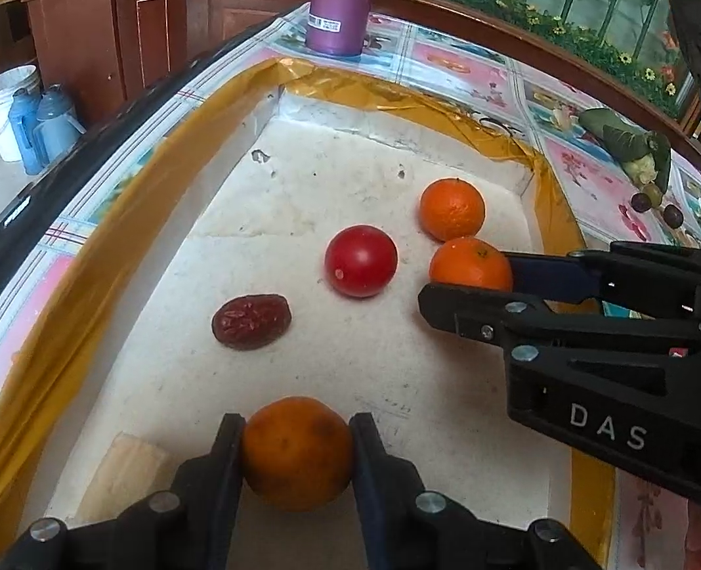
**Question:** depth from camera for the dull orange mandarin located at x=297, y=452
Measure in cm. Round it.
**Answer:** That's 9 centimeters.

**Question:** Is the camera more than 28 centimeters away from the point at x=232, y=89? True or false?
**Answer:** False

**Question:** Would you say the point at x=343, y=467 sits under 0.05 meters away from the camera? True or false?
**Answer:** False

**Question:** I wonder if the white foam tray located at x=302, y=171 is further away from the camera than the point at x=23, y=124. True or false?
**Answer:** False

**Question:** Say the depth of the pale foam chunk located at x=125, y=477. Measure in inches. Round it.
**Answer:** The pale foam chunk located at x=125, y=477 sits about 3 inches away.

